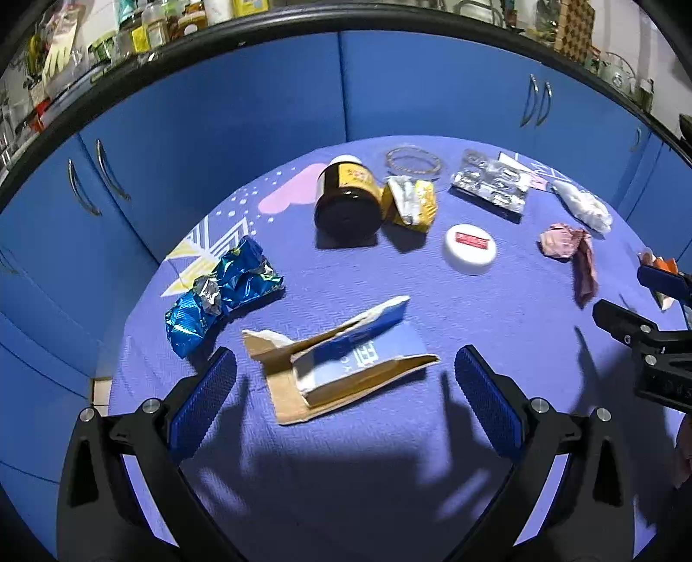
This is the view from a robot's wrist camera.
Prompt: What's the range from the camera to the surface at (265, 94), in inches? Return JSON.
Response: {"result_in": 10.3}

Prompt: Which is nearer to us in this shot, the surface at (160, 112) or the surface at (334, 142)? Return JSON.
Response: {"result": "surface at (160, 112)"}

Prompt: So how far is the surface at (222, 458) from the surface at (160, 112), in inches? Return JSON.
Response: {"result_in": 14.3}

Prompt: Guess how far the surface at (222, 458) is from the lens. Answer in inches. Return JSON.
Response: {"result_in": 4.1}

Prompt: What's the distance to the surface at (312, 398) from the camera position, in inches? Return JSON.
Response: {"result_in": 4.4}

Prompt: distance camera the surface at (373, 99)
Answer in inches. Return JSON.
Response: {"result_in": 11.9}

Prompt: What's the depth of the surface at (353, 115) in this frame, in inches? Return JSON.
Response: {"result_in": 12.5}

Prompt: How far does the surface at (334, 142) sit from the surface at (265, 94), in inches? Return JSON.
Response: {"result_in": 4.8}

